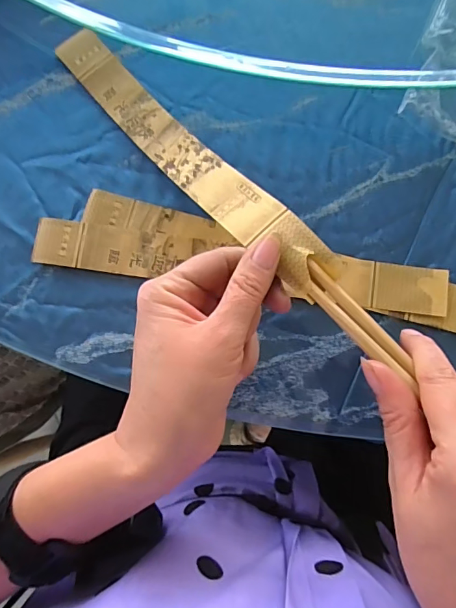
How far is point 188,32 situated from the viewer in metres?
0.33

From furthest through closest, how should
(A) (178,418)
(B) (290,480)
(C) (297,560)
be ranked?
1. (B) (290,480)
2. (C) (297,560)
3. (A) (178,418)

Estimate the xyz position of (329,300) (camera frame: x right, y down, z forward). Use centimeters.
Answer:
(5.1, -0.2, 22.7)

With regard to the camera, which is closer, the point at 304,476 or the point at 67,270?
the point at 67,270

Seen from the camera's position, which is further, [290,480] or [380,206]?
[290,480]

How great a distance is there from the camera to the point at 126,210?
29.8 centimetres

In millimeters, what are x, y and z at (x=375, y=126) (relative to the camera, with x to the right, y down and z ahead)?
(103, -124, 315)

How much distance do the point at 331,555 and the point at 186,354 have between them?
6.56 inches

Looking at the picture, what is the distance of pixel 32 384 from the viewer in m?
0.61

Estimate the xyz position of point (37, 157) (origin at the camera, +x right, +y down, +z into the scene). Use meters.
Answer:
(-0.130, -0.100, 0.309)

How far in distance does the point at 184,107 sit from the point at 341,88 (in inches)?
4.37

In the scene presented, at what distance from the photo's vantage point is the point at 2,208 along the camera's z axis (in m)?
0.30

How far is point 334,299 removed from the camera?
22.7 cm

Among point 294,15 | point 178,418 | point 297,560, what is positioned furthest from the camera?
point 294,15

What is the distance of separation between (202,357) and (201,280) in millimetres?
44

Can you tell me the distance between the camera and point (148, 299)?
226mm

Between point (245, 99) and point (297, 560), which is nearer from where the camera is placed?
point (297, 560)

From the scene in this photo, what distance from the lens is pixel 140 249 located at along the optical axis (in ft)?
0.96

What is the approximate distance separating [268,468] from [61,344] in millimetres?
224

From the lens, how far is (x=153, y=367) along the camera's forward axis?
0.21 m

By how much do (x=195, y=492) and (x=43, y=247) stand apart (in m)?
0.23

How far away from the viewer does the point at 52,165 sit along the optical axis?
30.8 centimetres

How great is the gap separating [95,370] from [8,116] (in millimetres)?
188
